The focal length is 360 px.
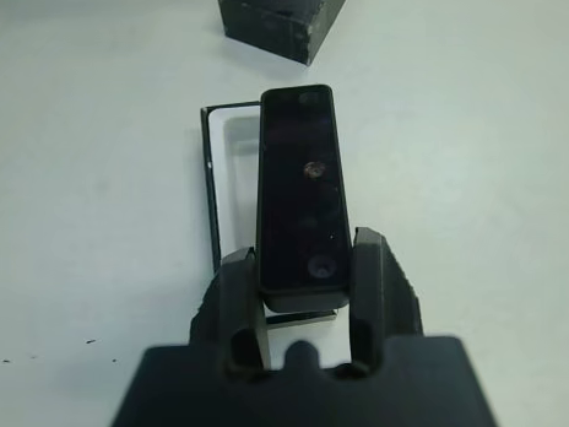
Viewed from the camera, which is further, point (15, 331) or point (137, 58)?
point (137, 58)

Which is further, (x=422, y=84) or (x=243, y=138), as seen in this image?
(x=422, y=84)

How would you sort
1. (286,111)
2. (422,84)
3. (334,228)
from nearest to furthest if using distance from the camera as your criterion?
(334,228)
(286,111)
(422,84)

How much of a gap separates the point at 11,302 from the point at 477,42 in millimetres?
283

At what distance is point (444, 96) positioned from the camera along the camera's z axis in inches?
8.18

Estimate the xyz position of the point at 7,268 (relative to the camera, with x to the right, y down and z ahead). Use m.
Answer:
(-0.128, 0.026, 0.175)

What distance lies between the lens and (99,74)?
21.9 centimetres

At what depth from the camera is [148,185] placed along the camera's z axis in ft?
0.624

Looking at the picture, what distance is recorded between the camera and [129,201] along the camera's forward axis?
18.7 centimetres

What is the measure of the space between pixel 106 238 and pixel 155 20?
0.137 metres

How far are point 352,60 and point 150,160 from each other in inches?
4.95

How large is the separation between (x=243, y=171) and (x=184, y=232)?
4.2 centimetres

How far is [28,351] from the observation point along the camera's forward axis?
159 mm

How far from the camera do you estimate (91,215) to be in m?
0.184

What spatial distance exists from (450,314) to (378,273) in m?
0.095

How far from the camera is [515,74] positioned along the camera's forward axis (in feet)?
0.700

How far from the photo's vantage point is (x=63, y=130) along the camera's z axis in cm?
20.5

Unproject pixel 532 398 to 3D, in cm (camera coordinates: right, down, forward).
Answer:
(10.8, 7.9, 14.2)

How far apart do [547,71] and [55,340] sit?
294 millimetres

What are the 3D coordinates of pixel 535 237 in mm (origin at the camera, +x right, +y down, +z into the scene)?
(124, 11, 172)

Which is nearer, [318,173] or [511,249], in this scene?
[318,173]

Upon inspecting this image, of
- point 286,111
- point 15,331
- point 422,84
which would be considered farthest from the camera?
point 422,84

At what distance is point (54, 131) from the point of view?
205mm
